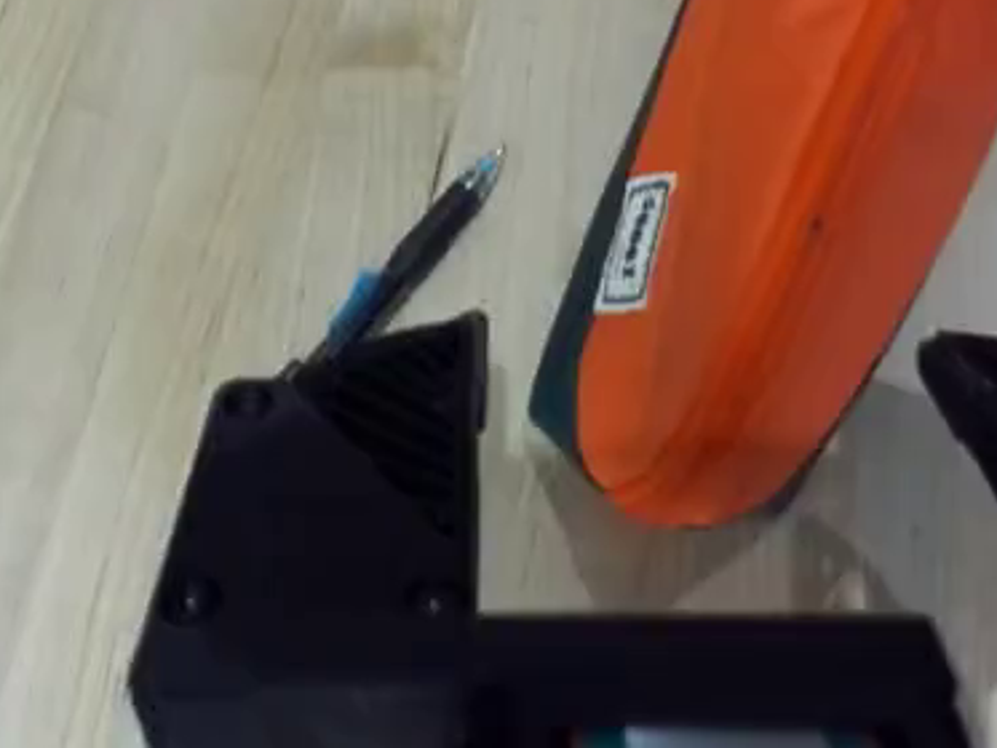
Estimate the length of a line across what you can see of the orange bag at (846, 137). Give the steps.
Actual size ≈ 8.6 cm
Edges: (672, 37), (962, 204)
Size in the image = √((962 - 672)² + (204 - 37)²) = 335 px
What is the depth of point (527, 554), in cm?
27.2
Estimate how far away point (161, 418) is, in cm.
29.7
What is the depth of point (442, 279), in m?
0.30
